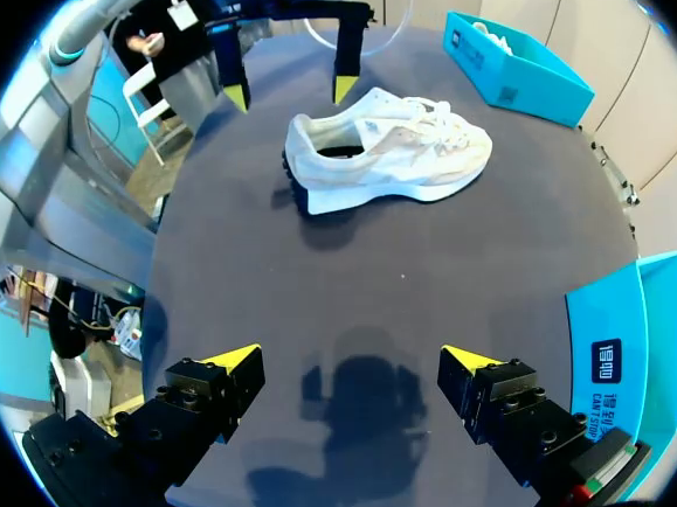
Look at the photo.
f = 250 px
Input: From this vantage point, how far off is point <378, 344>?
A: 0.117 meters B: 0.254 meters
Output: B
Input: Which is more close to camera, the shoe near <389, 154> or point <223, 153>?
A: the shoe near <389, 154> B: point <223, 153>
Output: A
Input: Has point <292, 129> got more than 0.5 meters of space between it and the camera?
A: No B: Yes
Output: A
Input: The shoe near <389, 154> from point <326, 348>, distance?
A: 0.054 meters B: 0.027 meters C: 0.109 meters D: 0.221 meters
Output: D
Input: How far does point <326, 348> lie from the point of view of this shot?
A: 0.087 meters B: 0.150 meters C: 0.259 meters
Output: C
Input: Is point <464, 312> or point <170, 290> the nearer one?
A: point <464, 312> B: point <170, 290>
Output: A
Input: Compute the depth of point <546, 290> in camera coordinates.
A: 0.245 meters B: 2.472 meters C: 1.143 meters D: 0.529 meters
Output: A
